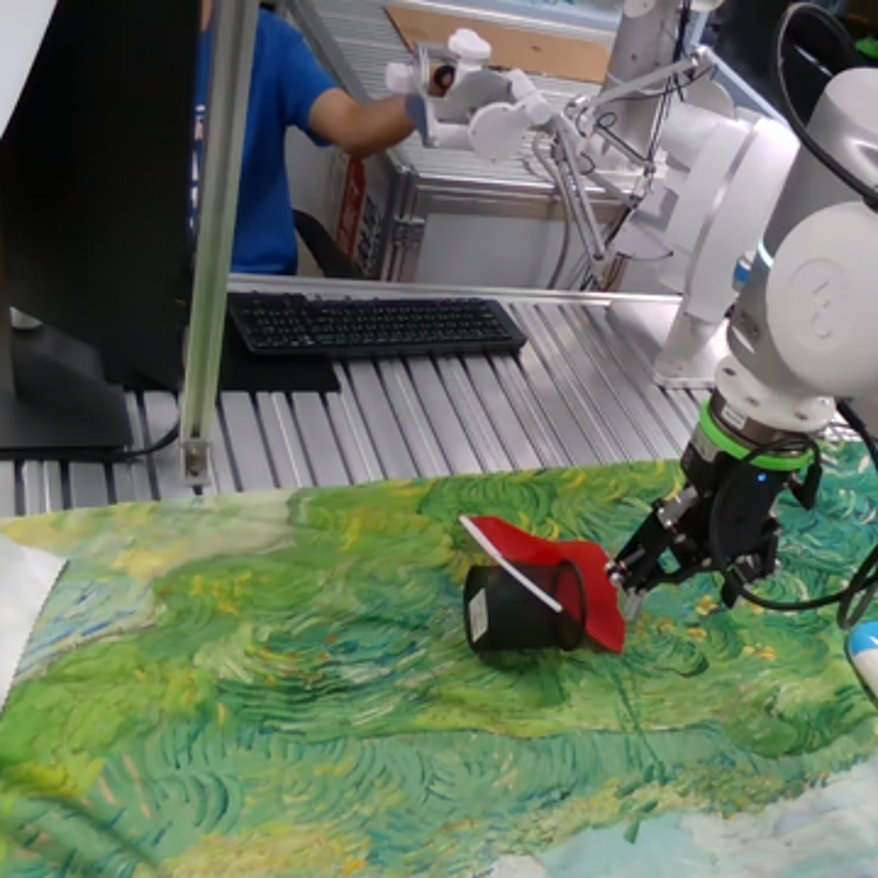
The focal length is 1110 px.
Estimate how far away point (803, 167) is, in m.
0.689
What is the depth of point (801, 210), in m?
0.692
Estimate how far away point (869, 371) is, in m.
0.545
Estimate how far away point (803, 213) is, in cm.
69.1
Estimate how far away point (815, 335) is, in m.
0.560
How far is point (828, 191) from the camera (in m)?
0.671
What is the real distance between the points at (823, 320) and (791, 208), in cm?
17.0
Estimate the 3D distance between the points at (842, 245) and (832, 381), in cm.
6.9
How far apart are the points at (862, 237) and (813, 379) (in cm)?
7.9
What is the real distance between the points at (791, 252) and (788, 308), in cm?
2.9
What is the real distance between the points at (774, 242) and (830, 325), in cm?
18.0
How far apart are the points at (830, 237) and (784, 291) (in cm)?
3.9
